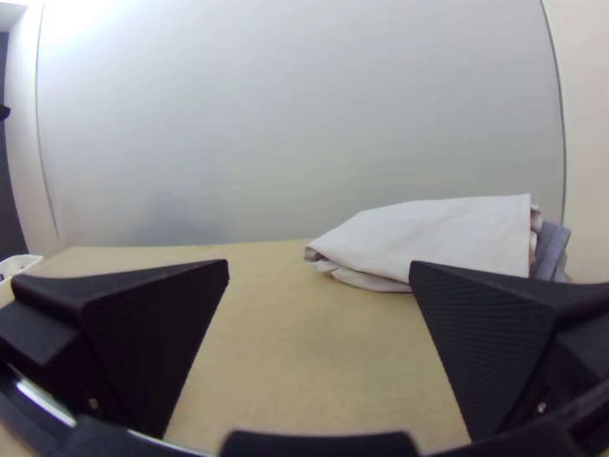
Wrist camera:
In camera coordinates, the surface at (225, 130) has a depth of 66.8 cm.
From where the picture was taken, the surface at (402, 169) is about 61.9 cm away.
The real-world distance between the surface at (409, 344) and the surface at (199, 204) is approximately 64.9 cm.
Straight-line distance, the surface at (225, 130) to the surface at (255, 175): 13.5 cm.
